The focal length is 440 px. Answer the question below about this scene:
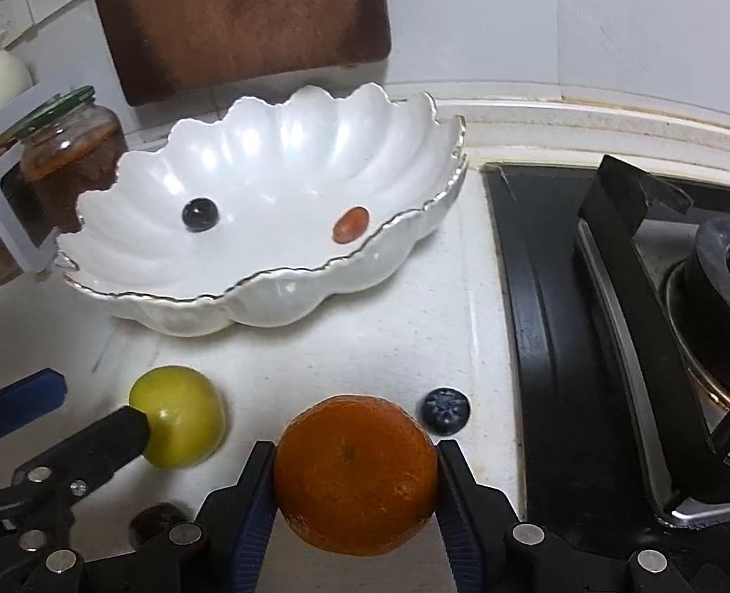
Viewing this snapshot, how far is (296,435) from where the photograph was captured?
0.341ft

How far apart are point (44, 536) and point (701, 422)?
19.7 centimetres

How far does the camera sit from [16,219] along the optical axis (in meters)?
0.297

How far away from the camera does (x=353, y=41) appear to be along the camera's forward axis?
0.311 m

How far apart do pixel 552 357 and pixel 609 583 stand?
15.1cm

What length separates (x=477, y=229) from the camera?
28.9 cm

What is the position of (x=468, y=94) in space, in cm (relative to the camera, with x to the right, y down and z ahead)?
(9.5, -18.8, 36.4)

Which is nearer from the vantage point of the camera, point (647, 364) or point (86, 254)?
point (647, 364)

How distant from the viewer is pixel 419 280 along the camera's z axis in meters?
0.257

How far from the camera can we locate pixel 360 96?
34.9 centimetres

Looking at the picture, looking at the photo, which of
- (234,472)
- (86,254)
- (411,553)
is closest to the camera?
(411,553)

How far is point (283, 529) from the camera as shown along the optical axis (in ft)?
0.523

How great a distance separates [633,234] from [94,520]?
1.133ft

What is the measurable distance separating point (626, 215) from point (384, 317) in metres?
0.159

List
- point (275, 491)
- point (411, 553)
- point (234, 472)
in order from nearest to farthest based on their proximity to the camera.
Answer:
point (275, 491) → point (411, 553) → point (234, 472)

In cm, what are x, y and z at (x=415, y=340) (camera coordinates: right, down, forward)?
(2.6, 2.3, 22.5)

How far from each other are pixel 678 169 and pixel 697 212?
4.43 inches

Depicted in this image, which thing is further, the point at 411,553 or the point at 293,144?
the point at 293,144

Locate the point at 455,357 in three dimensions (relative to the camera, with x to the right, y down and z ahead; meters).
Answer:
(0.046, 0.030, 0.214)

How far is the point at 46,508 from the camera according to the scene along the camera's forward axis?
8.2 centimetres

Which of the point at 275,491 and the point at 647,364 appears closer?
the point at 275,491

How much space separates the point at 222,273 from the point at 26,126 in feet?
0.725

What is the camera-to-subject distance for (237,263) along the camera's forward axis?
11.30 inches
